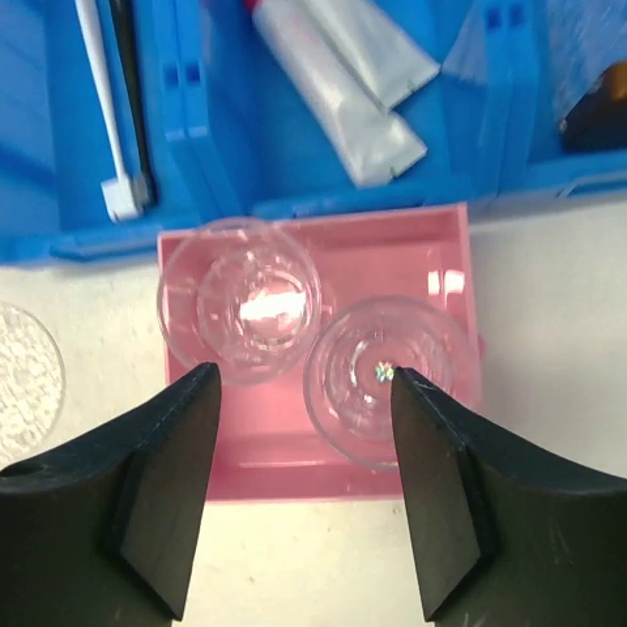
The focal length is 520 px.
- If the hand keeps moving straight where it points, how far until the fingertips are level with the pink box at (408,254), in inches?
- 6.4 in
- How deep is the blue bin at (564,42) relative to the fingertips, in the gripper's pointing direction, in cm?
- 23.0 cm
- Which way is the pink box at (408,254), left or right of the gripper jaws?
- right
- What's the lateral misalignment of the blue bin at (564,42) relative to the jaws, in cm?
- right: 15.0 cm
